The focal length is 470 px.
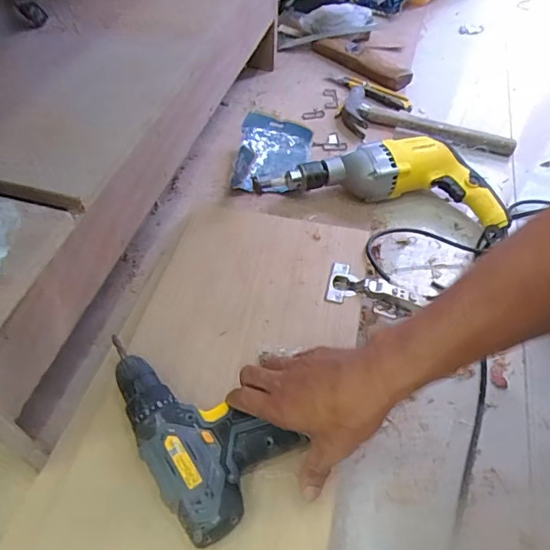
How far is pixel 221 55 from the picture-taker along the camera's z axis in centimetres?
64.8

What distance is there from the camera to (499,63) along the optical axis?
4.278ft

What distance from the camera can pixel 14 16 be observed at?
618mm

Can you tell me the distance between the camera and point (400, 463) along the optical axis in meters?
0.49

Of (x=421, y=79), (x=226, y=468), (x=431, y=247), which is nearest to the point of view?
(x=226, y=468)

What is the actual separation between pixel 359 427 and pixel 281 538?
133 mm

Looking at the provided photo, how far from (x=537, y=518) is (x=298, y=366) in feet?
0.96

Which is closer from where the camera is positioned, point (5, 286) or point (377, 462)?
point (5, 286)

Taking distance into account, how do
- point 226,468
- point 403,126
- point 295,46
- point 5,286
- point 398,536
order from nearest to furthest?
point 5,286 < point 226,468 < point 398,536 < point 403,126 < point 295,46

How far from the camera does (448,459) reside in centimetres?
49.4

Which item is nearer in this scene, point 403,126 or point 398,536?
point 398,536

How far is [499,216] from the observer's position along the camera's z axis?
667mm

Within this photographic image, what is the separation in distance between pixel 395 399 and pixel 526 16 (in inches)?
56.93

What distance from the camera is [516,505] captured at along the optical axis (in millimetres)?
464

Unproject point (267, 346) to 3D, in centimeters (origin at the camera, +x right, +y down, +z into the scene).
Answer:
(-0.8, 8.0, 51.8)

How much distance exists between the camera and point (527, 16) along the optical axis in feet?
4.40

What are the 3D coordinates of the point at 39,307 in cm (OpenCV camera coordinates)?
(-19.9, 2.7, 39.3)

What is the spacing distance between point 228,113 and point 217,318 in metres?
0.46

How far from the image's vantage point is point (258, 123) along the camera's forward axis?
2.514 feet

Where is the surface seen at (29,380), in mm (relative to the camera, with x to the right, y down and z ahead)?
(-212, 91, 402)

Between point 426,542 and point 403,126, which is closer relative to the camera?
point 426,542

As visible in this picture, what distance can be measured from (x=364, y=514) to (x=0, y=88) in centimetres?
58.6

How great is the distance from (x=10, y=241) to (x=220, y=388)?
0.800 feet
